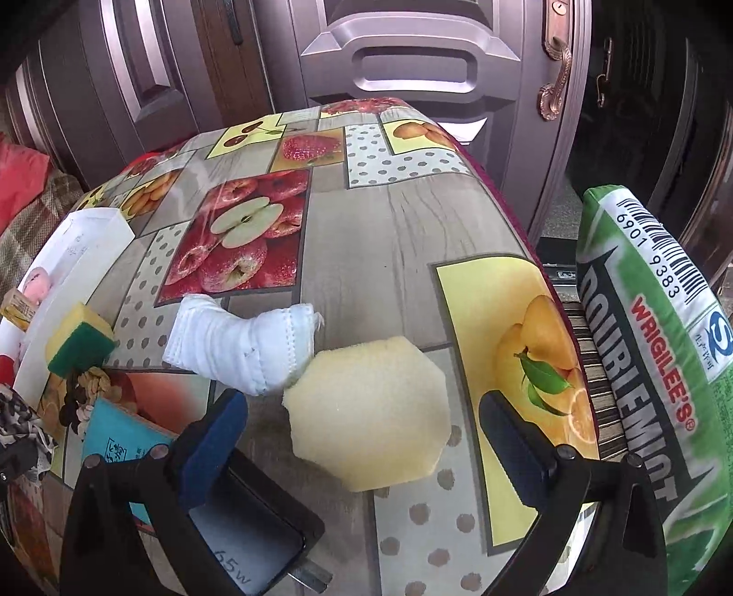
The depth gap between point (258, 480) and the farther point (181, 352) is 2.8 centimetres.
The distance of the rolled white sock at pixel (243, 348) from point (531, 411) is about 13.5 centimetres.
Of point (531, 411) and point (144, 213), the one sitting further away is point (144, 213).
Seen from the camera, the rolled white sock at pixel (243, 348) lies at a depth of 11.2 centimetres.
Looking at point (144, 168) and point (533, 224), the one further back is point (533, 224).
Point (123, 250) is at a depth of 22.8 centimetres.
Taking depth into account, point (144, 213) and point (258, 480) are 35.8 centimetres apart.
